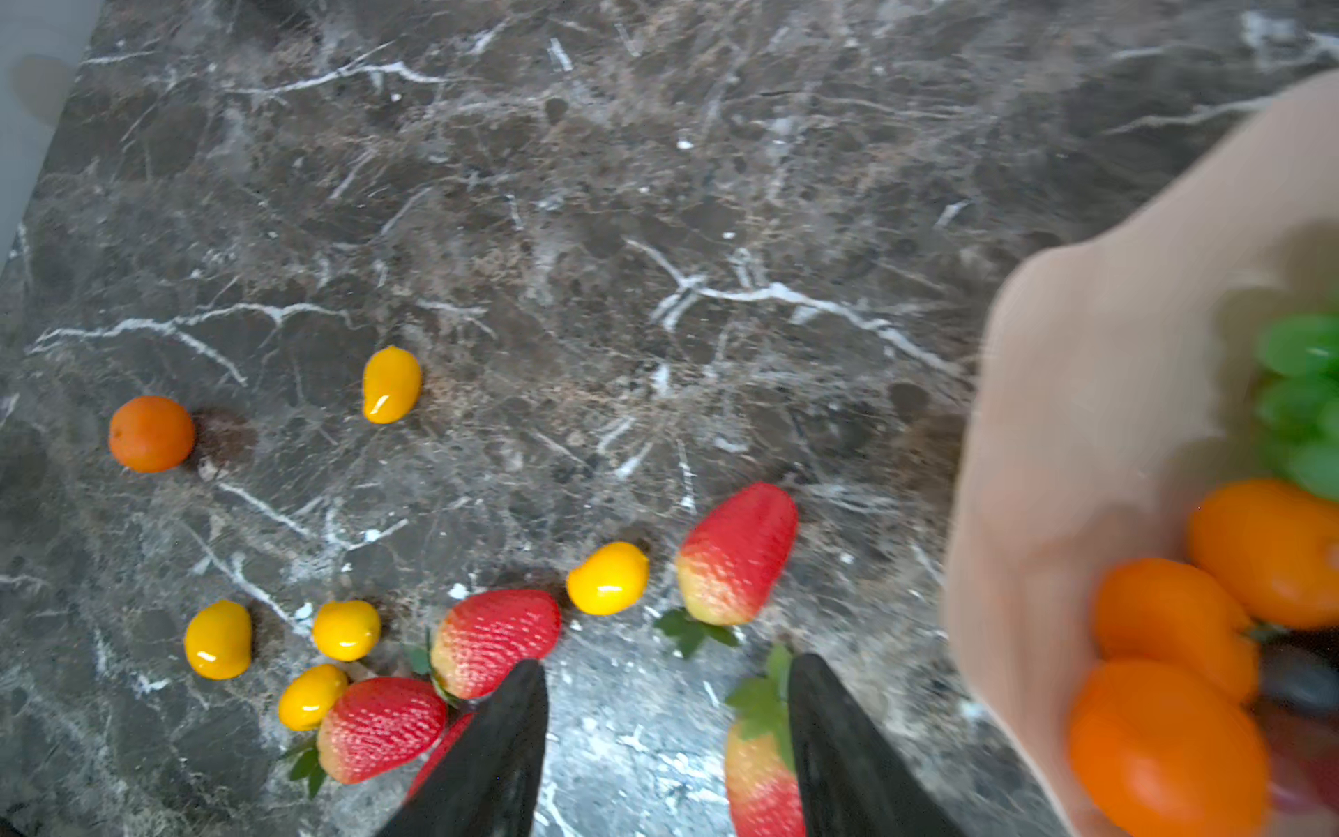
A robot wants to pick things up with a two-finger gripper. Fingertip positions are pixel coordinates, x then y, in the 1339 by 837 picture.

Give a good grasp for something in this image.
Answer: [[482, 569], [525, 697]]

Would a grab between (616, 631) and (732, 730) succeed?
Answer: No

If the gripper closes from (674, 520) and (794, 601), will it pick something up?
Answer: Yes

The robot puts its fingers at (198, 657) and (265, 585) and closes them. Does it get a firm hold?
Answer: Yes

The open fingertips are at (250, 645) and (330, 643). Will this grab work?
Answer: No

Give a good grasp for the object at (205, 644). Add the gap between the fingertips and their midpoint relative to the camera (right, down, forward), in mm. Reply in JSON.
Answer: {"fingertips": [[210, 599], [263, 680]], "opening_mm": 61, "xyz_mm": [-249, 120, 268]}

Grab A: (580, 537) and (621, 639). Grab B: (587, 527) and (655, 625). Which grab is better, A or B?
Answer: A

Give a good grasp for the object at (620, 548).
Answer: [[612, 632], [621, 521]]

